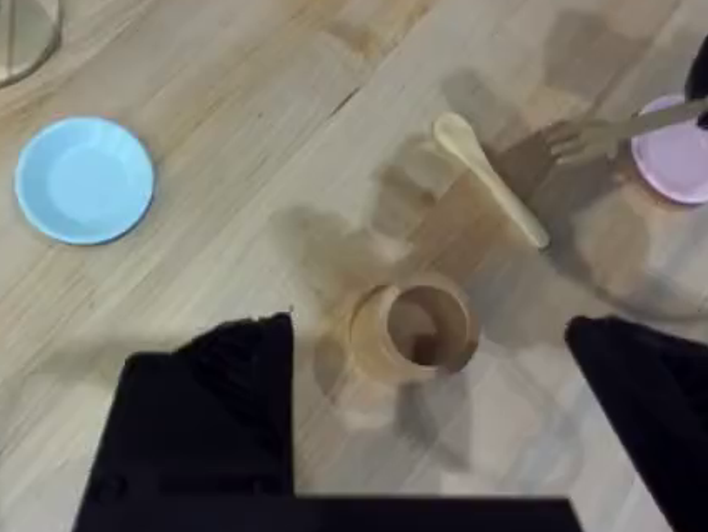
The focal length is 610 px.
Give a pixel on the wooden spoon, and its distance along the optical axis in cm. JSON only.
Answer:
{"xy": [487, 177], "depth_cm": 41.6}

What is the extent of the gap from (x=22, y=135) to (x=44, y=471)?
19.8 cm

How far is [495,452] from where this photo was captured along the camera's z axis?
0.380 metres

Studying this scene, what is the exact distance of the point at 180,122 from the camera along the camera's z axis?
0.380 metres

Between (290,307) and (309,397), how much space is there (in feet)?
0.182

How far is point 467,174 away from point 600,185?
0.317 ft

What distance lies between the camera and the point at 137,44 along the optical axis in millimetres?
385

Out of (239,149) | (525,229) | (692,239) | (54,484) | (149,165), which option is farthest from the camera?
(692,239)

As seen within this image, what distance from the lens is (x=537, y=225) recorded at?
416mm

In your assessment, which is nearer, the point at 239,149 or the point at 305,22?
the point at 239,149

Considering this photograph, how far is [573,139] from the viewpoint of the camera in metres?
0.380

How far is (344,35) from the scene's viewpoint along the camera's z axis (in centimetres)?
42.1

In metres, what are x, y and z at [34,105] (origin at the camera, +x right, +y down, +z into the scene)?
(-0.197, -0.099, 0.360)

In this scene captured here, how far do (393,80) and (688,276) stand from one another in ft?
0.792

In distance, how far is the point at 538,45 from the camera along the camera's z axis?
0.455 metres

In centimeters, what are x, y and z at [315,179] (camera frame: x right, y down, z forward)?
(-2.5, -5.6, 39.2)

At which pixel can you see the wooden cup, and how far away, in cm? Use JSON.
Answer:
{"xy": [412, 331], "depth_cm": 37.6}

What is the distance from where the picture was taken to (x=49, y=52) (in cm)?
36.7

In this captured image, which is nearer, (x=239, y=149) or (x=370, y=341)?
(x=370, y=341)
